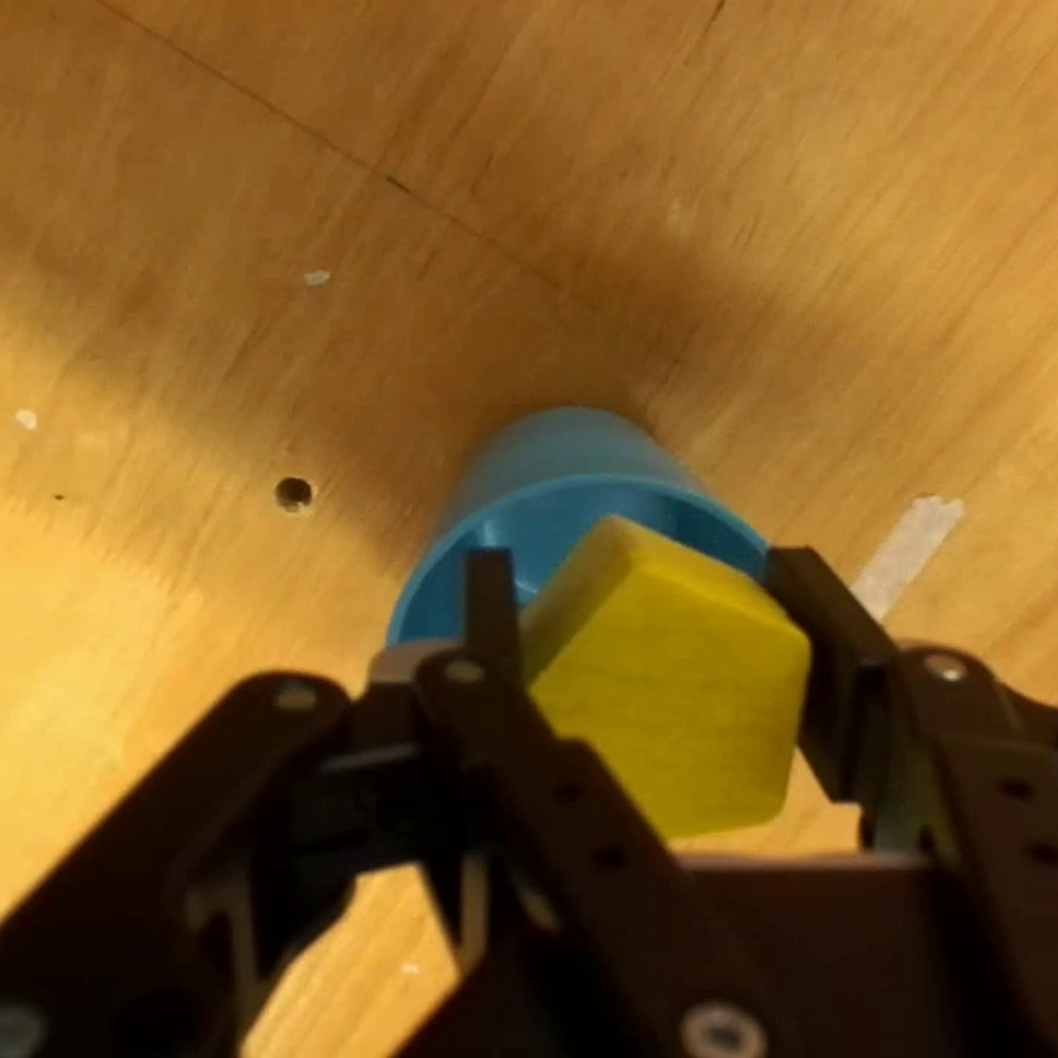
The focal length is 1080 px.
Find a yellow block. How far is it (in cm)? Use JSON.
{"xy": [663, 644], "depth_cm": 14.4}
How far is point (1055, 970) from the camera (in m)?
0.07
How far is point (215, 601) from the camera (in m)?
0.28
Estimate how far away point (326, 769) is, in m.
0.11
